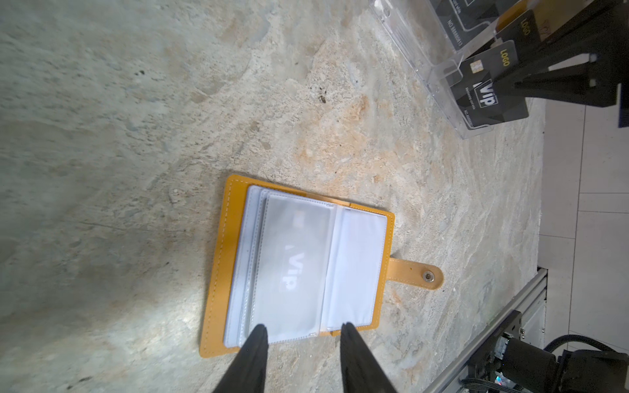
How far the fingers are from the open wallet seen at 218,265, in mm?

65 mm

